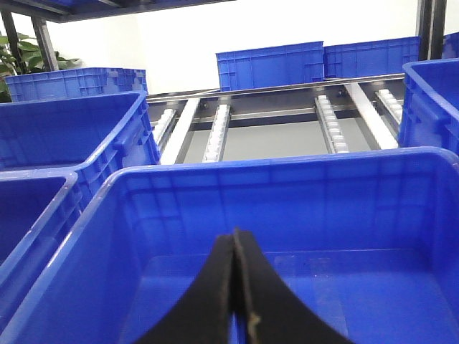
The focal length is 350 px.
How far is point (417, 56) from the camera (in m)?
1.747
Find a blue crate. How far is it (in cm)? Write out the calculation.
Pixel: (297, 64)
Endpoints: (219, 72), (322, 61)
Size in the image = sqrt((322 - 219)^2 + (72 - 61)^2) = 104 px
Actual size ≈ 43.1 cm
Depth = focal length * actual size / size in the image = 350 * 43.1 / 104 = 145.0 cm
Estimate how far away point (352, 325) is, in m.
0.420
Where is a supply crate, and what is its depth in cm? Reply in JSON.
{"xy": [93, 136], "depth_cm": 83.3}
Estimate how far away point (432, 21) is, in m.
1.709
